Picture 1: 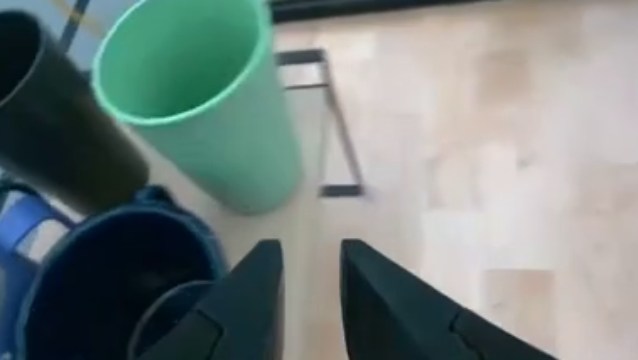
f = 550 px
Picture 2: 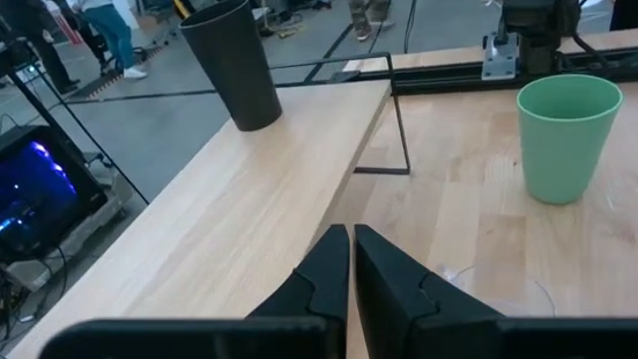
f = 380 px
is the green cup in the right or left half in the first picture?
Left

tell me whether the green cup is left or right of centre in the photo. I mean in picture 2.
Right

